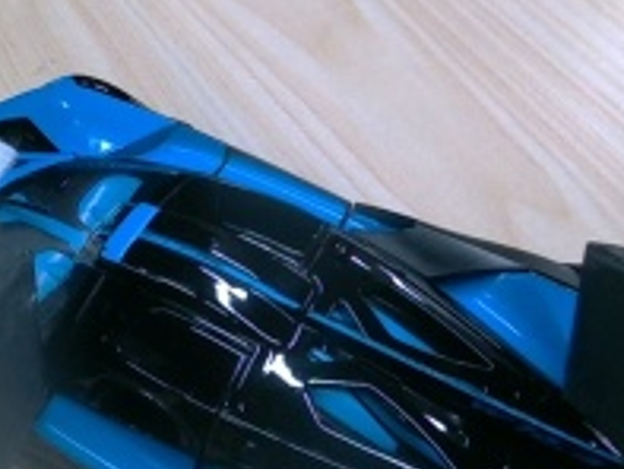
How far does the camera sit from the car @ (318, 391) in mm? Answer: 94
Depth estimate for point (99, 369), please. Give it in mm. Answer: 96
Estimate the camera's range to point (470, 388). Give it in mm. Answer: 97
Which object has the greater depth, point (416, 125) or point (55, 175)? Answer: point (416, 125)
